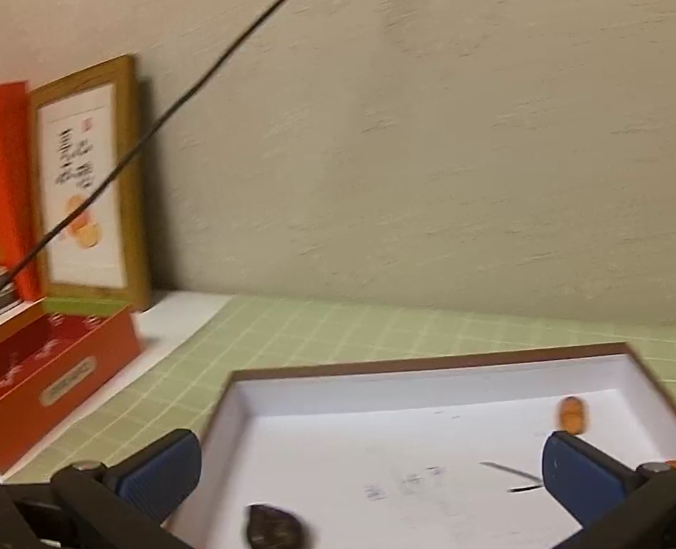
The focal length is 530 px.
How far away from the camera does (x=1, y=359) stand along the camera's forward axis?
1.761 ft

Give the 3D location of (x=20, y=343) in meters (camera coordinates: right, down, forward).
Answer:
(-0.399, 0.079, 0.568)

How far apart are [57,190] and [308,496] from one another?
25.07 inches

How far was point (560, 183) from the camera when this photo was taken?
50.3 cm

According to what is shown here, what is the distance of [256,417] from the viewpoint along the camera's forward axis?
1.392 ft

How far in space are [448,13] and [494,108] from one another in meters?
0.110

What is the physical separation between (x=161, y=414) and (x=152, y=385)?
59 millimetres

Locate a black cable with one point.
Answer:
[217,64]

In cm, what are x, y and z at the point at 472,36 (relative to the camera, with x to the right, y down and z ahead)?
(13.2, -24.5, 48.6)

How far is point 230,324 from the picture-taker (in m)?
0.599

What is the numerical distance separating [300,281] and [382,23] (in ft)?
1.082

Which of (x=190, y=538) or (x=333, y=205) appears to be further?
(x=333, y=205)

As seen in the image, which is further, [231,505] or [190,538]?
[231,505]

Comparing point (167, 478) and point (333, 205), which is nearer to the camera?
point (167, 478)

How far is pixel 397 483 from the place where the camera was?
333mm

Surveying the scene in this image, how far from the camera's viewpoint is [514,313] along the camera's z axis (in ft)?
1.866

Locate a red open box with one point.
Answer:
[26, 375]

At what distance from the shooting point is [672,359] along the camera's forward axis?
1.383ft

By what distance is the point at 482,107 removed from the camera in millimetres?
509

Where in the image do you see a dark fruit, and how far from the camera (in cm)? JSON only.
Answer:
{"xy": [277, 534], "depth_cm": 27.6}

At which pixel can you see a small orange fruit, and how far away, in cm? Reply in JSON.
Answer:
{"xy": [572, 415], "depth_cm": 34.7}
